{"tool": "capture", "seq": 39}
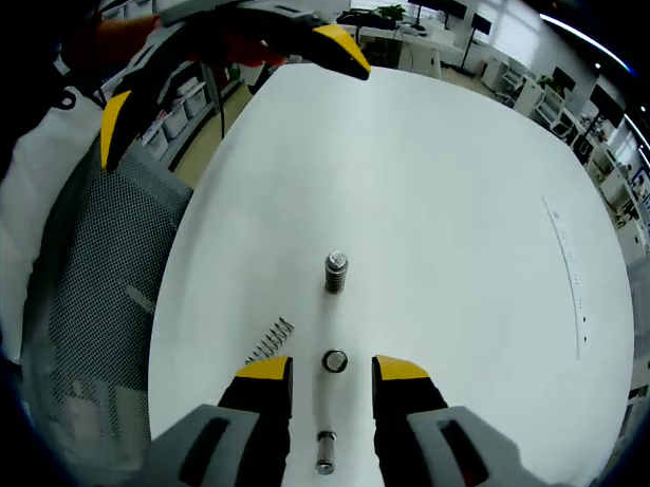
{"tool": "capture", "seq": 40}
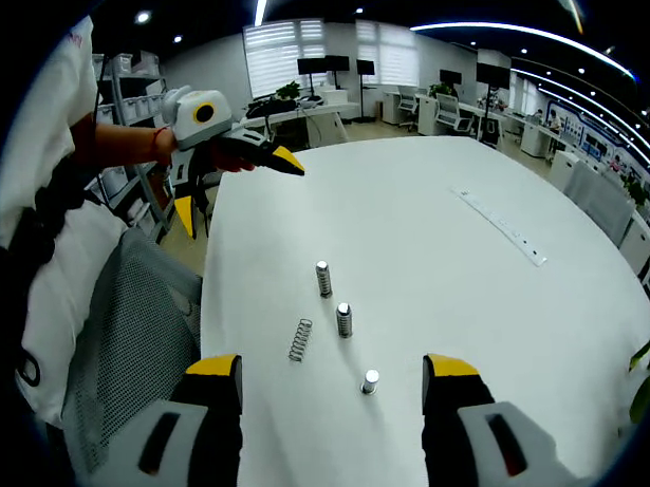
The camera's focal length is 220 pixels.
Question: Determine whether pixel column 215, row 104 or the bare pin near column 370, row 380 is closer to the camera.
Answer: The nearer one is the bare pin near column 370, row 380.

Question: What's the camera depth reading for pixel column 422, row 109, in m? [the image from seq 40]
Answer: Pixel column 422, row 109 sits about 3.076 m away.

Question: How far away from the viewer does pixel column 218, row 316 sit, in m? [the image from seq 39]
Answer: Roughly 0.184 m from the viewpoint.

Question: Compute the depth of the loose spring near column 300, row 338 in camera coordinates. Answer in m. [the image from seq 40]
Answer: I'd say 0.251 m.

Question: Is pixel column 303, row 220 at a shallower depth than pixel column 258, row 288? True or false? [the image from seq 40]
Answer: false

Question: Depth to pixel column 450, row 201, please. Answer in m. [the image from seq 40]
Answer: Approximately 0.446 m.

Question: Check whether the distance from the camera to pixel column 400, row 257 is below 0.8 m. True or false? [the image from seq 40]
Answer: true

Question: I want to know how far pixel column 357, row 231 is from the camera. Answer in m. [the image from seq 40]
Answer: About 0.392 m.

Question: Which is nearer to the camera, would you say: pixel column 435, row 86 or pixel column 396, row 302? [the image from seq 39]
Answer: Closer: pixel column 396, row 302

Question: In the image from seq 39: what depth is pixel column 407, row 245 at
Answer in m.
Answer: Roughly 0.214 m.

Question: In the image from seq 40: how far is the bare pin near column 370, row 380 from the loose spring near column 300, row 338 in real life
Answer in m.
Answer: It comes to 0.116 m.

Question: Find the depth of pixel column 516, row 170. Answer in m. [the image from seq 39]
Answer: It's about 0.284 m away.

